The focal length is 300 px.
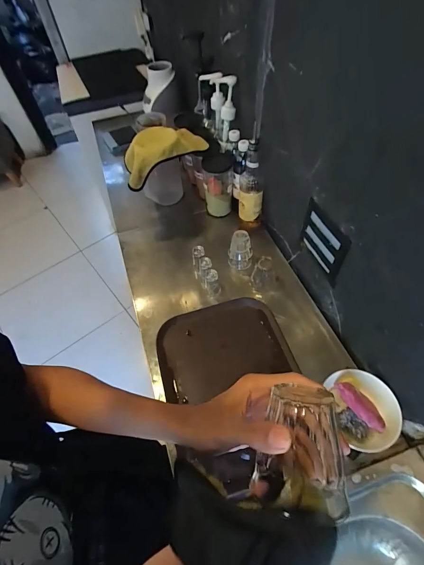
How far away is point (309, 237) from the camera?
0.735 meters

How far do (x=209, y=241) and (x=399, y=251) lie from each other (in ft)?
1.988

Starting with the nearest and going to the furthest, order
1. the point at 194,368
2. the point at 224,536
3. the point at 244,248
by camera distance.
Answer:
1. the point at 224,536
2. the point at 194,368
3. the point at 244,248

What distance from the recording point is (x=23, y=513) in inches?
11.31

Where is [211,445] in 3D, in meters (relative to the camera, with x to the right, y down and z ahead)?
(-0.001, 0.143, 0.265)

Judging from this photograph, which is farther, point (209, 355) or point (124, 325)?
point (124, 325)

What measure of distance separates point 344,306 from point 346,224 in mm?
196

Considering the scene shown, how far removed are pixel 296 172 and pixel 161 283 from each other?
1.571ft

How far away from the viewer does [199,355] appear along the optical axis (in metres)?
0.762

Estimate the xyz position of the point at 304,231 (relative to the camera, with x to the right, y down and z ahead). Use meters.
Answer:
(0.230, -0.127, 0.755)

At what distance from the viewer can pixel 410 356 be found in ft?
1.777

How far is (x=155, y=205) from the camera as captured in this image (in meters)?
1.088

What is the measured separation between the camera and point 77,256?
2.078 m

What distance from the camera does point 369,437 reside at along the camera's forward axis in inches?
22.90

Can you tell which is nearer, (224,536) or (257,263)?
(224,536)

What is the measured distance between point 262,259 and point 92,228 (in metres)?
1.664

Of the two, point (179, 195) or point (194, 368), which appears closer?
point (194, 368)

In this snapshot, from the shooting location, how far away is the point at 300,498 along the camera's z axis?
0.727 ft

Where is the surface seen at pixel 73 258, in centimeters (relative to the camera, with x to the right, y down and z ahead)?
(-95.2, -16.8, 208.7)

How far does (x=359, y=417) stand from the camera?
597 mm

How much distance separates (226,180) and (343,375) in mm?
641

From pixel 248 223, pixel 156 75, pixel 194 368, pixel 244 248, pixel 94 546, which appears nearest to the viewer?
pixel 94 546

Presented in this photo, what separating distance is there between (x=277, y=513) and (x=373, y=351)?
512mm
